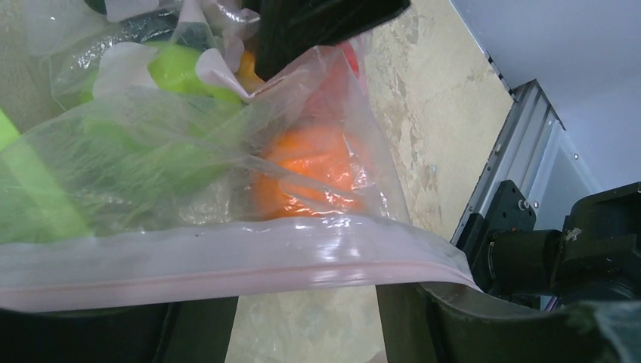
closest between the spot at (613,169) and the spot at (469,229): The spot at (469,229).
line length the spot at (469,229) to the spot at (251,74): 28.8 cm.
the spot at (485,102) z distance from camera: 41.8 cm.
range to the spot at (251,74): 16.3 cm.
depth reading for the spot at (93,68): 18.4 cm.
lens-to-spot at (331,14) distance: 14.0 cm.
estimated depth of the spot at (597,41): 41.3 cm.
